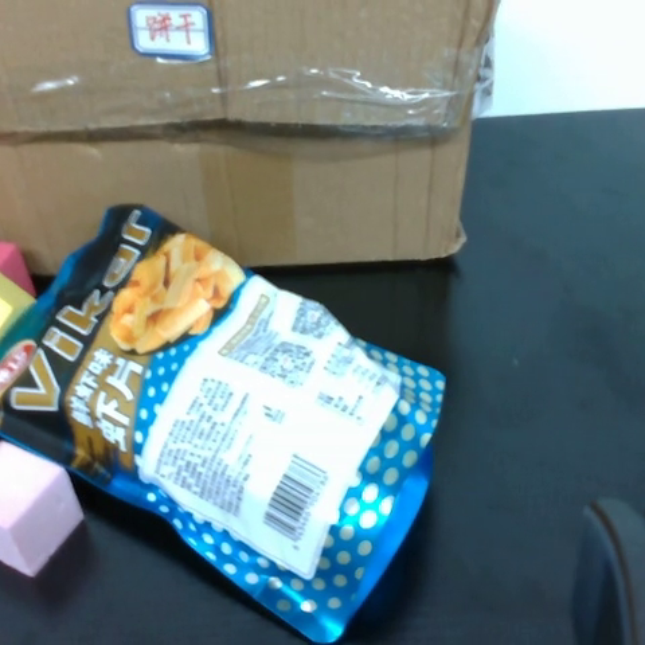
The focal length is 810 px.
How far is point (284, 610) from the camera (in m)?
0.326
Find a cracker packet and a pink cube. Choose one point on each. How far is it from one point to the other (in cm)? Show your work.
Cracker packet: at (190, 386), depth ≈ 34.0 cm
Pink cube: at (14, 504), depth ≈ 34.2 cm
Gap in the image plane ≈ 8.8 cm
Depth gap = 34.2 − 34.0 = 0.2 cm
Total distance = √(gap in the image plane² + depth gap²) = √(8.8² + 0.2²) = 8.8 cm
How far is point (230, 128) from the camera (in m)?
0.453
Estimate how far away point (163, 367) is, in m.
0.356
